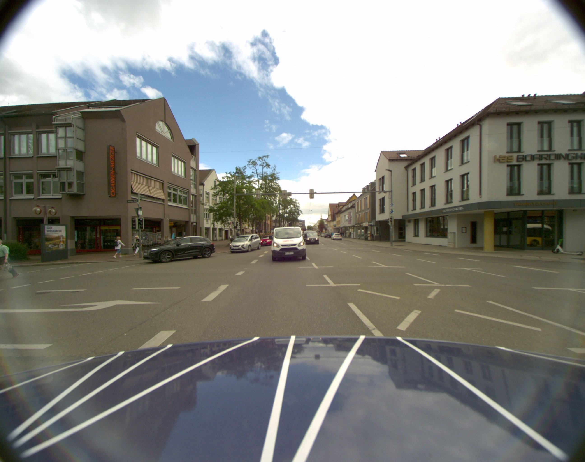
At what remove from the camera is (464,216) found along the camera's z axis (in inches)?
746

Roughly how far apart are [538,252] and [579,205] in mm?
3884

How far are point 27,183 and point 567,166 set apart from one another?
43.6m

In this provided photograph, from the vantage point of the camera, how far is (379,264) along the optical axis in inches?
424

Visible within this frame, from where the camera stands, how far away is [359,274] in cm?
822

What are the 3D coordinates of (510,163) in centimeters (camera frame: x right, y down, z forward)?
(1632, -523, 1546)

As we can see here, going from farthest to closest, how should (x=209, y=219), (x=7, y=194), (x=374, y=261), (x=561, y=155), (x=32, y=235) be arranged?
(x=209, y=219) > (x=32, y=235) > (x=7, y=194) > (x=561, y=155) > (x=374, y=261)

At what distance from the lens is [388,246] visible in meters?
24.8

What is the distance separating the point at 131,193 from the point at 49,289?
13383 mm

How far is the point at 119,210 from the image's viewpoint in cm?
1704

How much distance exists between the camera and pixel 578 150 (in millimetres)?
15459

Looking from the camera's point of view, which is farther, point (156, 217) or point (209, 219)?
point (209, 219)

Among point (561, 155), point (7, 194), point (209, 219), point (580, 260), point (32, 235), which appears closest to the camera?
point (580, 260)

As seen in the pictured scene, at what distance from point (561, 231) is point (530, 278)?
13.9 meters

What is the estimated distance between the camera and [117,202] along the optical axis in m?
17.0

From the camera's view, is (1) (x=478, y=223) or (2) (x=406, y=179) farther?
(2) (x=406, y=179)

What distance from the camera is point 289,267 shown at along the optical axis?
1010 centimetres

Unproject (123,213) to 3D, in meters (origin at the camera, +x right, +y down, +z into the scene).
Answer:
(-14.07, -1.66, 17.00)

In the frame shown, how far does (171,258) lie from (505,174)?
24.9 m

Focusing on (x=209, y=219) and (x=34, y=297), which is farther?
(x=209, y=219)

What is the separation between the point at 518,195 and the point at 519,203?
1927 mm

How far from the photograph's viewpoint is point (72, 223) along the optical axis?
17448 millimetres

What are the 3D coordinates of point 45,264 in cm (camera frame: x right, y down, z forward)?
(-1662, 206, 1373)
